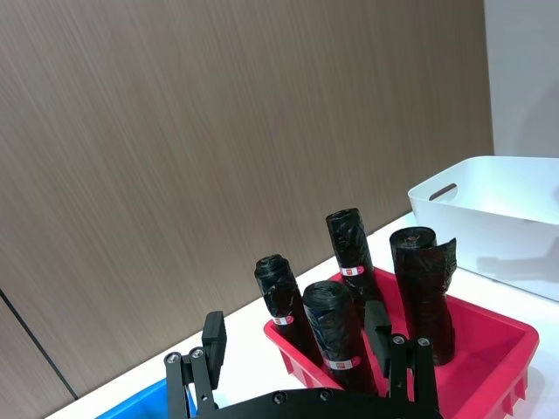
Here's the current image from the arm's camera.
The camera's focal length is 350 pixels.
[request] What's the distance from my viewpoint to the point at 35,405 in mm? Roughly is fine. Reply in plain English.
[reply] Measured from the camera, the point at 35,405 is 490 mm away.
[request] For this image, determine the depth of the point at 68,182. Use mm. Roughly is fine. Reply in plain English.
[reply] The depth of the point at 68,182 is 461 mm.
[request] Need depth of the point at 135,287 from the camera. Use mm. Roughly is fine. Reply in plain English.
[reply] The distance between the lens and the point at 135,287 is 525 mm.
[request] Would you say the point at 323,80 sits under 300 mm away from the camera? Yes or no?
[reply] no
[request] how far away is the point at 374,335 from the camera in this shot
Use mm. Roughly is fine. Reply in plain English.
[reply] Looking through the camera, the point at 374,335 is about 166 mm away.
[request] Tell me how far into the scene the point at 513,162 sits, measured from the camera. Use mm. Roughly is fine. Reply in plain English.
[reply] The point at 513,162 appears at a camera distance of 575 mm.
